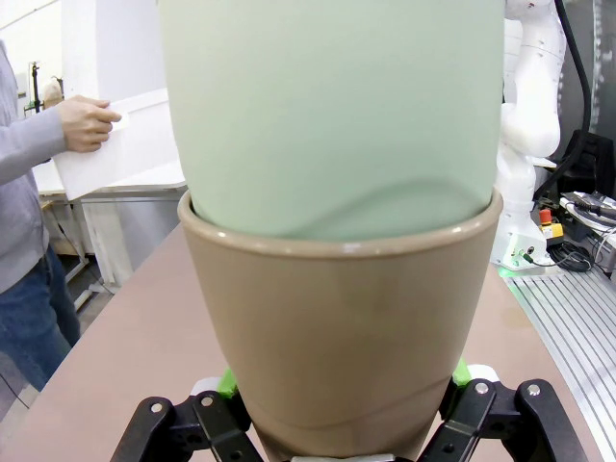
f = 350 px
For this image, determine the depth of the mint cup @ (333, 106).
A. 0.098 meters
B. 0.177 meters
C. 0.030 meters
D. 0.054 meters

D

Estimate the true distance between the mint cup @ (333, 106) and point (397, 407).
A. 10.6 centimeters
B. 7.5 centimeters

B

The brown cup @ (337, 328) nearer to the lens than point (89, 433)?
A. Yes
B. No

A

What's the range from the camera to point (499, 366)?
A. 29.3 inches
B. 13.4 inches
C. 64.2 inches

B

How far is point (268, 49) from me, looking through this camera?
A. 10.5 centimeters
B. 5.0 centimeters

B

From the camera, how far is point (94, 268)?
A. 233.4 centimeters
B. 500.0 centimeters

A

